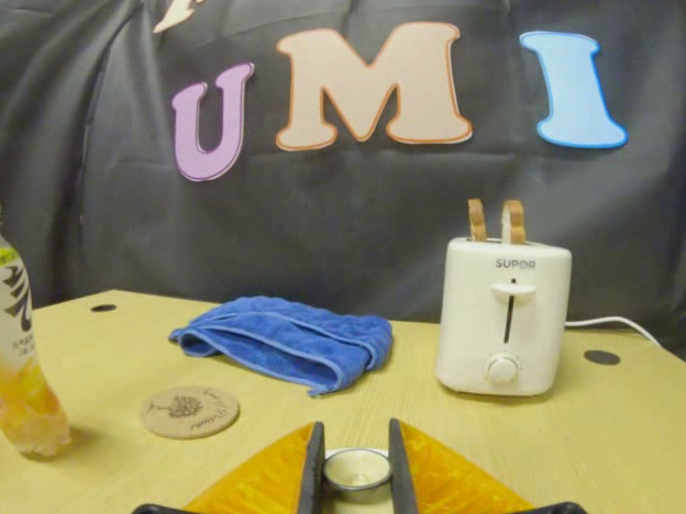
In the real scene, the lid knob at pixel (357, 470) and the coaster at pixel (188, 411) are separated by 24 centimeters, point to point.
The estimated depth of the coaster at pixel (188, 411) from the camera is 28 centimeters.
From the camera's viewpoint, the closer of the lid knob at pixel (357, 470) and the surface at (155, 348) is the lid knob at pixel (357, 470).
